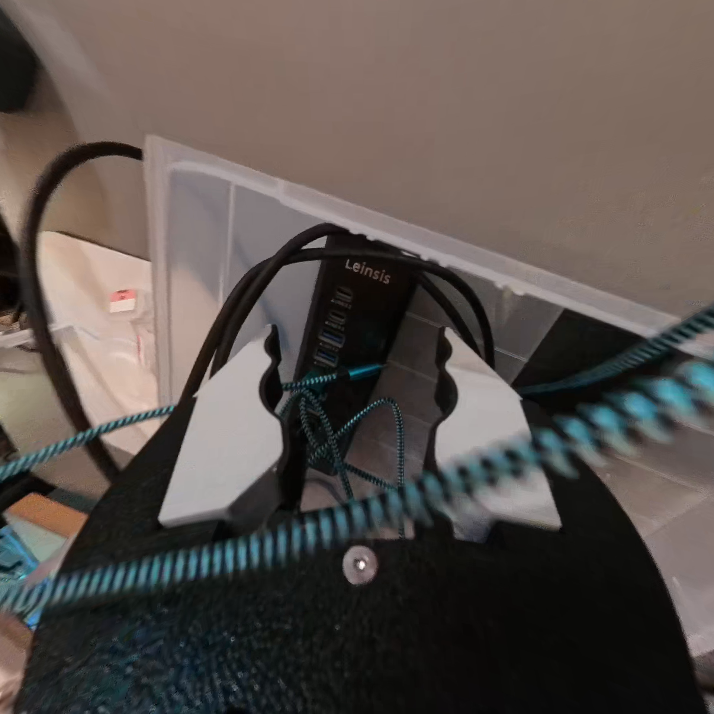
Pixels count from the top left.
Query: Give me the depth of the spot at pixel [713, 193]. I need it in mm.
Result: 120 mm.
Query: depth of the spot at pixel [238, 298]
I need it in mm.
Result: 122 mm.
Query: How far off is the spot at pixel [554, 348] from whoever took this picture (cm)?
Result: 16.2 cm.
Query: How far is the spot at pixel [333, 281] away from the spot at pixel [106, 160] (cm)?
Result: 17.2 cm.
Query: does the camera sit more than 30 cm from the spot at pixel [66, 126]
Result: No.
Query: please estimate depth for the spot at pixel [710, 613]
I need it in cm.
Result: 16.2 cm.
